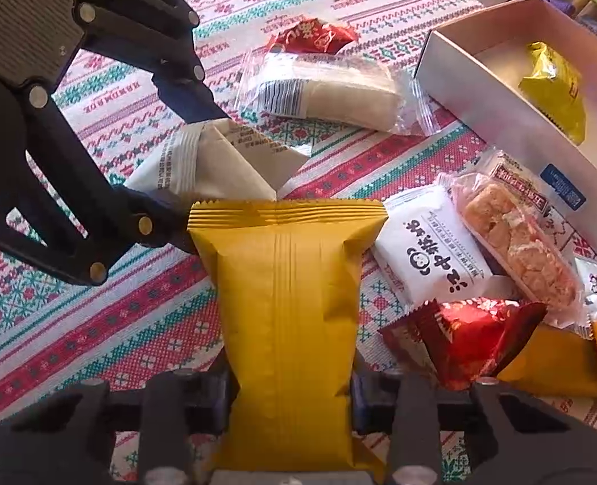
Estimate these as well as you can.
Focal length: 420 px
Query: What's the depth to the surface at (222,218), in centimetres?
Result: 13.9
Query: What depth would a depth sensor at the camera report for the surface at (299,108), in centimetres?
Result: 24.3
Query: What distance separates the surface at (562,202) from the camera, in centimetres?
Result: 22.5
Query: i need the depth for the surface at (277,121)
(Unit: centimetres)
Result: 24.9
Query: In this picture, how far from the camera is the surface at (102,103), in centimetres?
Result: 24.4
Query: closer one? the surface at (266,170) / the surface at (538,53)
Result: surface at (266,170)
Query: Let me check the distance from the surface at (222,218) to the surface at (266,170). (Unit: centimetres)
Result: 5.9
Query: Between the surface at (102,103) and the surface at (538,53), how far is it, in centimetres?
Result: 32.7
